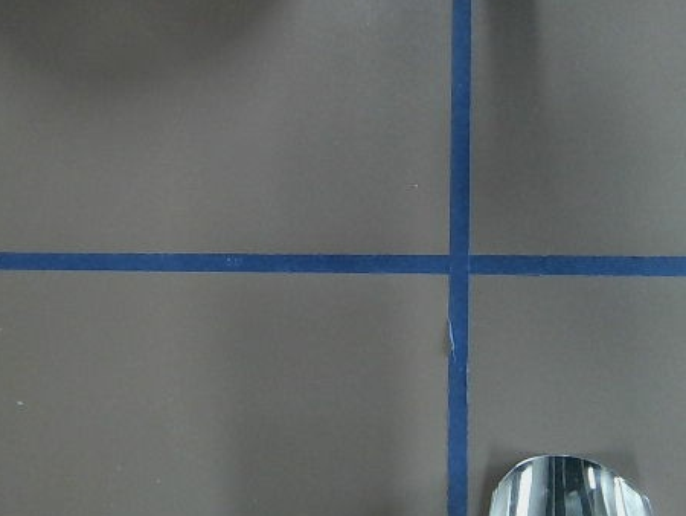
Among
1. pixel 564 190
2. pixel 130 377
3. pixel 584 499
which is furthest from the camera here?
pixel 130 377

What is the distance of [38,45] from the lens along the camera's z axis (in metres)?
0.408

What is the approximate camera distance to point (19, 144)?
0.405m

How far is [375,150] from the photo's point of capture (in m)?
0.374

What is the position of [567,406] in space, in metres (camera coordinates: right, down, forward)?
(0.111, 0.073, 0.350)

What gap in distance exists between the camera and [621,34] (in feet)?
1.184

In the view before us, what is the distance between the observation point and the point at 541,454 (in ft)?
1.149

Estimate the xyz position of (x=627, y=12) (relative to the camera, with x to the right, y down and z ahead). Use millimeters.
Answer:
(145, -125, 361)

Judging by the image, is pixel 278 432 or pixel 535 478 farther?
pixel 278 432

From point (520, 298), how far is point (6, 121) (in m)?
0.306

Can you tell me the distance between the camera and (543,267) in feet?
1.172

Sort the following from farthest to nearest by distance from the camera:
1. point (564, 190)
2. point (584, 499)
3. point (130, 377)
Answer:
point (130, 377) → point (564, 190) → point (584, 499)

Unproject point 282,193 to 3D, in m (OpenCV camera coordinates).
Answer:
(-0.033, -0.035, 0.380)

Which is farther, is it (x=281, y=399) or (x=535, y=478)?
(x=281, y=399)

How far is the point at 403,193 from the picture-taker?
37.0 centimetres

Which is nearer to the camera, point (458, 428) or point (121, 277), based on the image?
point (458, 428)

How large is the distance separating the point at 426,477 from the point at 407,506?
1.7cm

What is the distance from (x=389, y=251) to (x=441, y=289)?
33mm

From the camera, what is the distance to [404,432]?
36.1cm

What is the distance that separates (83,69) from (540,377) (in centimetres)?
30.3

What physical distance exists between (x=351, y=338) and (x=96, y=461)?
15.5cm

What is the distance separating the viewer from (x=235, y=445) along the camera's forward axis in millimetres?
373

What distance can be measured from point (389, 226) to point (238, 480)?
6.10 inches
